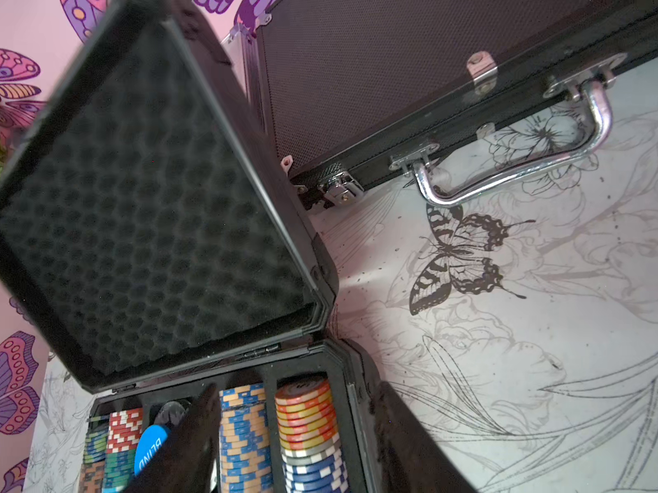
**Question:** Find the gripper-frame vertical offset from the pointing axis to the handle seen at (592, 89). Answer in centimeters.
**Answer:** up 9.0 centimeters

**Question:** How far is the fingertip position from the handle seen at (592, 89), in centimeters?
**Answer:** about 21.7 centimeters

